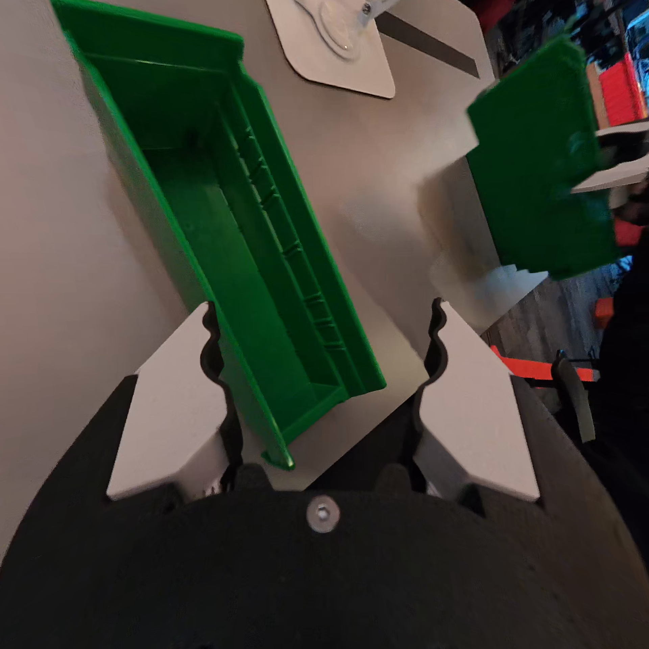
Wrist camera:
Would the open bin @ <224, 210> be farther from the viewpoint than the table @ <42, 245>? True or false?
True.

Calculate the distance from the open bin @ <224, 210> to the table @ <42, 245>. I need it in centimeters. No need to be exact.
Roughly 14 centimeters.

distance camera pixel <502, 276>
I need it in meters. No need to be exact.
Roughly 0.64 meters.

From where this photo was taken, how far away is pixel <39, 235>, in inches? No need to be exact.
Roughly 8 inches.

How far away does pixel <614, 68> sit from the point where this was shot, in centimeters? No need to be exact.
Roughly 129 centimeters.

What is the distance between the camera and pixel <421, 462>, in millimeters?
Roughly 71 millimeters.

